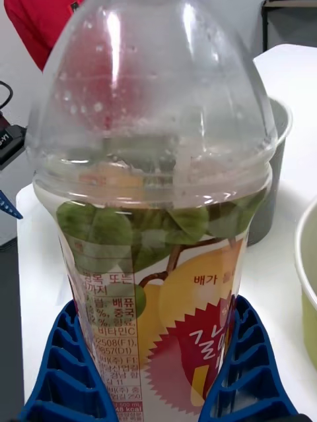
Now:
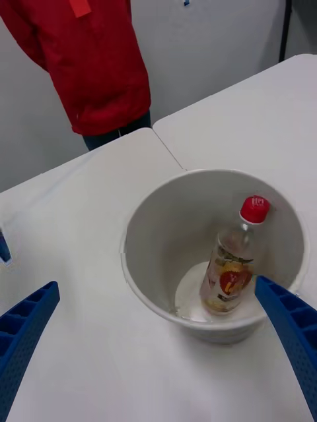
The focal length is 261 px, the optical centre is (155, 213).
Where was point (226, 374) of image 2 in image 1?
[247, 265]
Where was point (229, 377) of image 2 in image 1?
[250, 267]
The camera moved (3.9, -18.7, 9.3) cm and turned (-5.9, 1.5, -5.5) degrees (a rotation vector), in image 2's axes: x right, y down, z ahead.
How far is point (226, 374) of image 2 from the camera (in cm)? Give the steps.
Match in image 1: (247, 265)
Lens distortion: too large to triangulate
Depth by eye ≈ 39.7 cm
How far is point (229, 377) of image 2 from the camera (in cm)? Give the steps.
Match in image 1: (250, 267)
Lens distortion: too large to triangulate
Depth by eye ≈ 39.3 cm
